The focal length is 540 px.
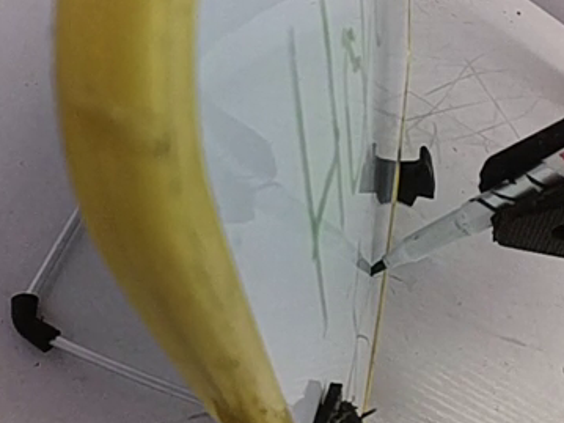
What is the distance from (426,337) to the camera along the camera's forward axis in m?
0.26

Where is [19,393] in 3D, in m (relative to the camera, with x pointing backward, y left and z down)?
(-0.186, 0.103, 0.074)

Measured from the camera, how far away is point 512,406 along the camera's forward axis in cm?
25.4

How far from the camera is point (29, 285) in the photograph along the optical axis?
21.2 centimetres

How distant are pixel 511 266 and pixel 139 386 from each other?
22.8cm

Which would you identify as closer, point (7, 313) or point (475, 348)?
point (7, 313)

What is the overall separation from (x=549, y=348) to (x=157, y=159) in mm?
300

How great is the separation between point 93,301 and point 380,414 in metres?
0.14

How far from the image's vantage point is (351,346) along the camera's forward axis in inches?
9.24

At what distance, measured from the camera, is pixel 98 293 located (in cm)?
22.2

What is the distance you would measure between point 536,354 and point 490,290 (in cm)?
4.8

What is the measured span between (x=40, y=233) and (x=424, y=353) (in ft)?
0.63

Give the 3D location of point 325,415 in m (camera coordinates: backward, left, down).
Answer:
(-0.086, -0.007, 0.035)

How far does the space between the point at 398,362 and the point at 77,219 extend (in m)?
0.17

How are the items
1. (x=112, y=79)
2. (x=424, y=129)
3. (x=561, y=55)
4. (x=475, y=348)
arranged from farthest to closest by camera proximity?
(x=561, y=55), (x=424, y=129), (x=475, y=348), (x=112, y=79)

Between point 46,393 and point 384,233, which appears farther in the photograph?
point 384,233

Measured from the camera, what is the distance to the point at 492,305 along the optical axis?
28.8 centimetres

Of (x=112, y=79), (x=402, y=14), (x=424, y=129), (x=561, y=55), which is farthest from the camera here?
(x=561, y=55)

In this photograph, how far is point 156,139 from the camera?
50mm

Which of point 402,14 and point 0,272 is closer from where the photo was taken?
point 0,272

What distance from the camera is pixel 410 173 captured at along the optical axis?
0.30 m

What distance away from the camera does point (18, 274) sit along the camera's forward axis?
0.21m

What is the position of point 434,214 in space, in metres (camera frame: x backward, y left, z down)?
(-0.314, -0.092, 0.003)
